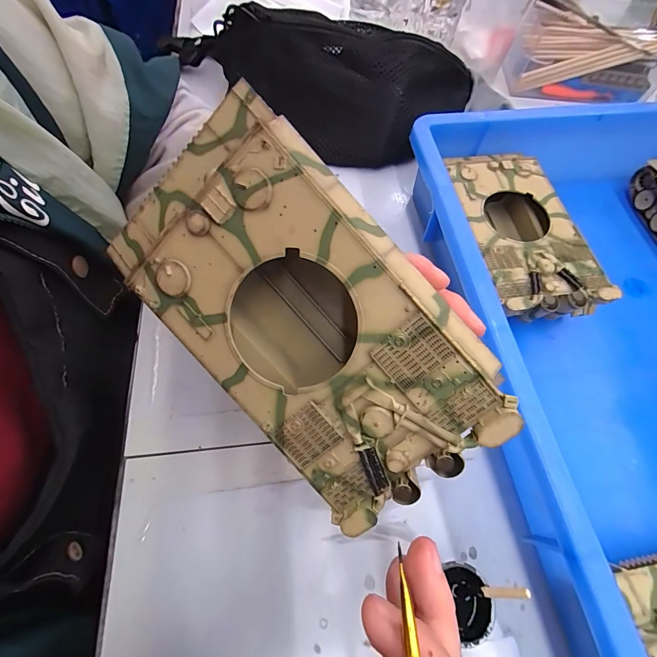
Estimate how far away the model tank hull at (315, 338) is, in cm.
15.7
